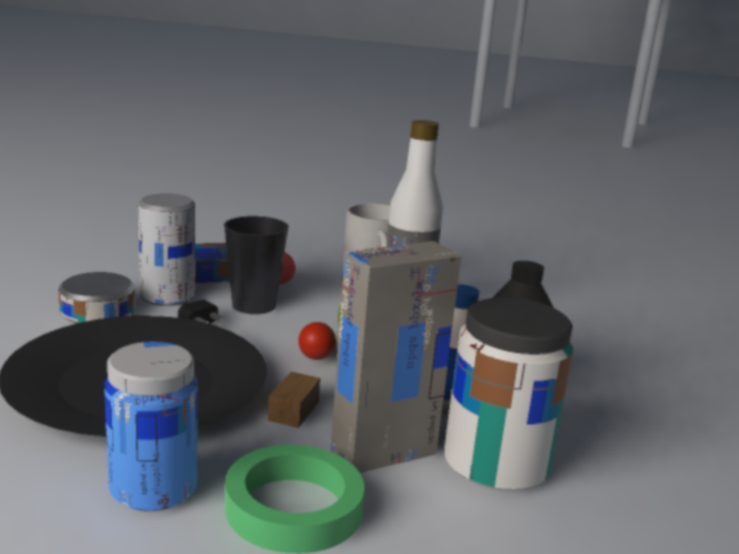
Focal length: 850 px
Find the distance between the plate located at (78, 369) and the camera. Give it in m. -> 0.816 m.
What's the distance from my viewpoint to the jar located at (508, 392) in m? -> 0.660 m.
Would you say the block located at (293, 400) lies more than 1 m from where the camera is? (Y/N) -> N.
